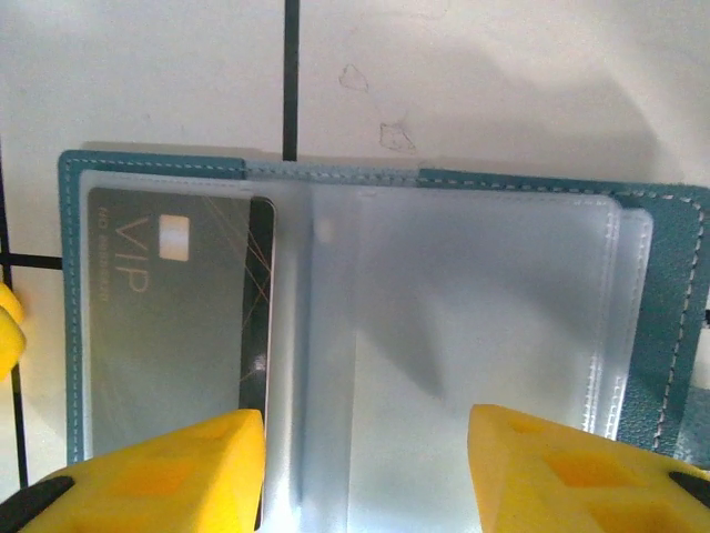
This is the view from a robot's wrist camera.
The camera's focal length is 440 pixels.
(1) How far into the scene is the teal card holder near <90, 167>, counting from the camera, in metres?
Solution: About 0.122 m
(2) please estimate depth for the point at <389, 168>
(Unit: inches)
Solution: About 4.1 in
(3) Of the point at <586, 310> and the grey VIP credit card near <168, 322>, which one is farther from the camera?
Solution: The grey VIP credit card near <168, 322>
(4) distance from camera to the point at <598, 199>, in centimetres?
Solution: About 9.1 cm
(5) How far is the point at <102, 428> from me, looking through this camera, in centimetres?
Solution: About 12.9 cm
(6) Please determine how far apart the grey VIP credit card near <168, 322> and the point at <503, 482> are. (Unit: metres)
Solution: About 0.089 m
